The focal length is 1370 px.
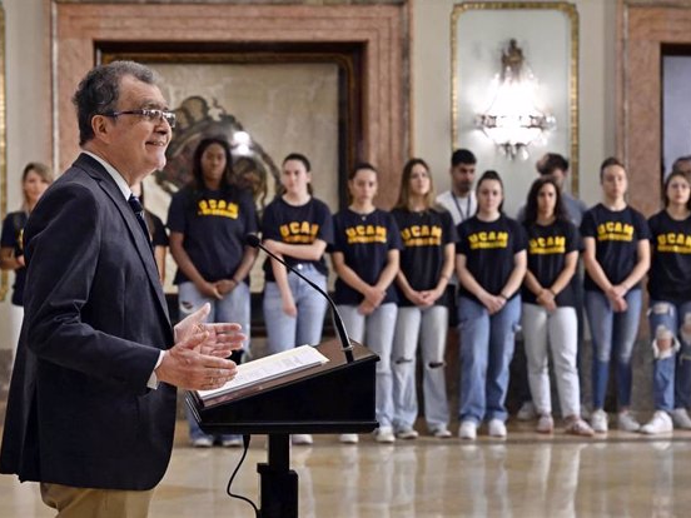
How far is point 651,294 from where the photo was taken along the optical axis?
9020 mm

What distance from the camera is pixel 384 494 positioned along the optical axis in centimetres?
657

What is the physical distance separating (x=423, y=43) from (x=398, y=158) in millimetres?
844

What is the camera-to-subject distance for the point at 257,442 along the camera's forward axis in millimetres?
8446

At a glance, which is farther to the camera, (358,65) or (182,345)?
(358,65)

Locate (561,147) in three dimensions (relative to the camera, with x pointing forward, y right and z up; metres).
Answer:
(9.71, 1.53, 0.80)

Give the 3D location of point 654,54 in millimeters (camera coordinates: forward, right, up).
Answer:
(9799, 2213, 1468)

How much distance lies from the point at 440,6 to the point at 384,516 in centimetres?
467

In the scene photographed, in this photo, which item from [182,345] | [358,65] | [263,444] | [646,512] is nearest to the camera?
[182,345]

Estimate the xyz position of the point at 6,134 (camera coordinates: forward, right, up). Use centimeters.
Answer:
(944, -232, 85)

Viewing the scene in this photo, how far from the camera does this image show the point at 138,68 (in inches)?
116

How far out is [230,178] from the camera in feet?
27.7

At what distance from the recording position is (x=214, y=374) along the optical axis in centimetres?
272

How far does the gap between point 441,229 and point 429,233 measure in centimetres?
8

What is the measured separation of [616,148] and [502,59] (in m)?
1.03

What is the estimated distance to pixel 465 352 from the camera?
8803mm

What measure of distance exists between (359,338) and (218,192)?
126 centimetres

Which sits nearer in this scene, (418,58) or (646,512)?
(646,512)

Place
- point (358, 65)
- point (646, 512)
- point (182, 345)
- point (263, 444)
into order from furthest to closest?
point (358, 65)
point (263, 444)
point (646, 512)
point (182, 345)

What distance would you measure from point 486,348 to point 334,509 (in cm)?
281

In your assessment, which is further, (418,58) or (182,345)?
(418,58)

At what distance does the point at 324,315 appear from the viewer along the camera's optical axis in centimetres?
939

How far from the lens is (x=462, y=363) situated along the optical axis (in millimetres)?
8881
